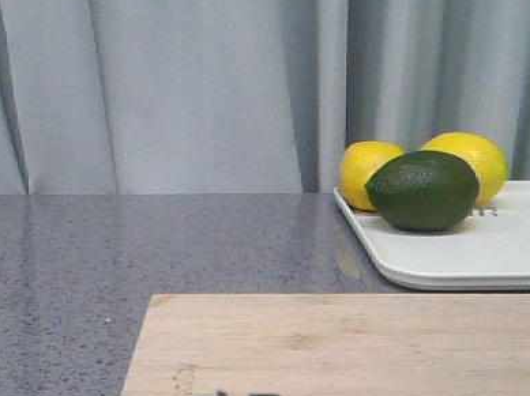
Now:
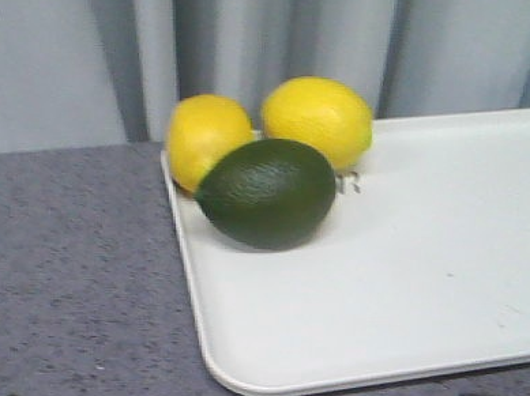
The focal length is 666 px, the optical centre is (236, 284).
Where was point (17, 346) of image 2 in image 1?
[235, 262]
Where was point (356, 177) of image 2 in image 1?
[493, 210]
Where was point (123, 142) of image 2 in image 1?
[300, 192]
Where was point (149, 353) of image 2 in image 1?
[333, 269]
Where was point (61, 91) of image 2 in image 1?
[262, 148]
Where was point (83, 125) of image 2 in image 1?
[274, 176]
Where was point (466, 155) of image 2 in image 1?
out of view
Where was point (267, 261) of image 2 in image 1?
[422, 239]
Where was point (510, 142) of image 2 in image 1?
out of view
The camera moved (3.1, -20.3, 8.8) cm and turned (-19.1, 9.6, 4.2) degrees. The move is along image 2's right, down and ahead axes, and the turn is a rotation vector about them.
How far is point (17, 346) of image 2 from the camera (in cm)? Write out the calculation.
Match in image 1: (235, 262)
Lens distortion: small
Corrected for the turn = (235, 262) rotated by (19.1, -9.6, -4.2) degrees = (107, 30)
Parallax in y = 30 − 346 = -316 px
Pixels from centre = 30 − 284 = -254 px
Depth = (focal length × move down − pixels from centre × move ahead) ÷ parallax = (666 × (-20.3) − (-254) × 8.8) ÷ (-316) = (-13519.8 − (-2235.2)) ÷ (-316) = -11284.6 ÷ (-316) = 35.7 cm
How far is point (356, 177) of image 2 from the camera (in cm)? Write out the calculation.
Match in image 1: (493, 210)
Lens distortion: small
Corrected for the turn = (493, 210) rotated by (19.1, -9.6, -4.2) degrees = (375, -39)
Parallax in y = -39 − 177 = -216 px
Pixels from centre = -39 − 284 = -323 px
Depth = (focal length × move down − pixels from centre × move ahead) ÷ parallax = (666 × (-20.3) − (-323) × 8.8) ÷ (-216) = (-13519.8 − (-2842.4)) ÷ (-216) = -10677.4 ÷ (-216) = 49.4 cm
